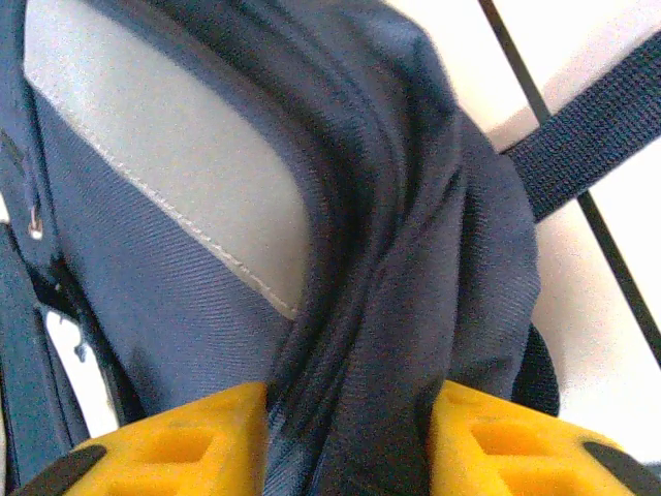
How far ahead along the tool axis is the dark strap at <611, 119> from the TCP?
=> 50 mm
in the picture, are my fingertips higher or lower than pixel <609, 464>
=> higher
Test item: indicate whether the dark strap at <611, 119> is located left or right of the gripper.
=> right
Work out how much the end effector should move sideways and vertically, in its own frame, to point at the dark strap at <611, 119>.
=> right: 76 mm, then up: 55 mm
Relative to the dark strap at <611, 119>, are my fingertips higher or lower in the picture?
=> lower
